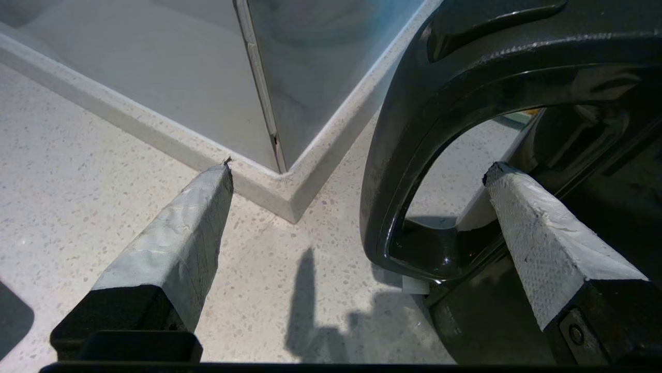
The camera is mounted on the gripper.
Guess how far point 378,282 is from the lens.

10.5 in.

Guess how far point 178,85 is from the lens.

9.6 in.

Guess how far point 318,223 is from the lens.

11.6 in.

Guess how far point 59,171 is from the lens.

12.9 in.

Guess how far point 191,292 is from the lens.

3.7 in.

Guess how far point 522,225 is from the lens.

4.3 in.

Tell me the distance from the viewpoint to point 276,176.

10.6 in.

